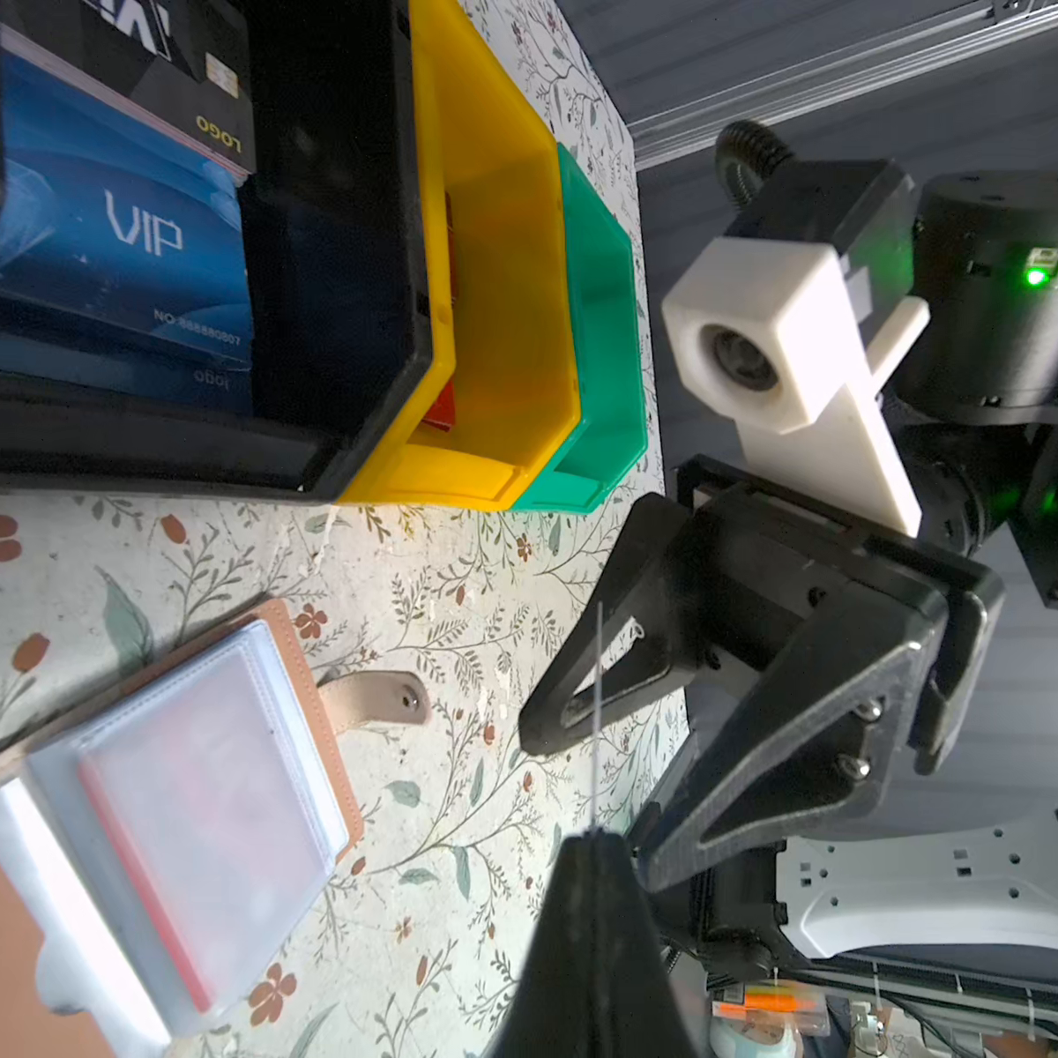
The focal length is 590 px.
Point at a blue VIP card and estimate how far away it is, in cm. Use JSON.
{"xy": [115, 262], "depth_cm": 16.4}
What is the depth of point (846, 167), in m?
0.121
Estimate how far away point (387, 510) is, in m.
0.286
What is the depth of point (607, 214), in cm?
37.7
